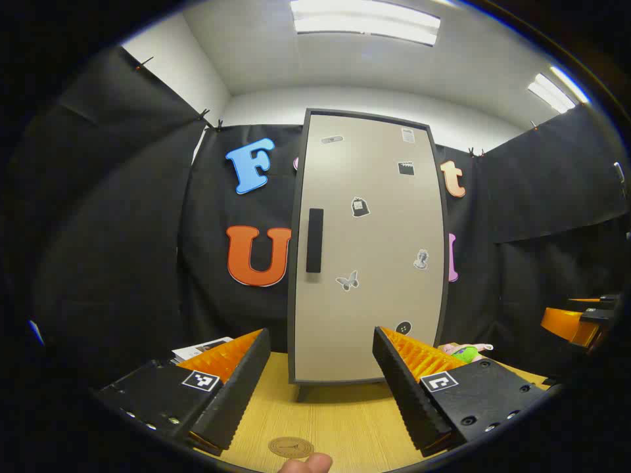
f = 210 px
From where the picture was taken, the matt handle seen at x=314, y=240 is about 44.5 cm away.
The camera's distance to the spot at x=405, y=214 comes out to 46.3 cm.
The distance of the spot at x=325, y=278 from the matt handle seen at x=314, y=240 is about 9.5 cm.
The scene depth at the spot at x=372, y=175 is 48.0 cm.
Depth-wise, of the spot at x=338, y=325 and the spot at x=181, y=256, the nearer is the spot at x=338, y=325.
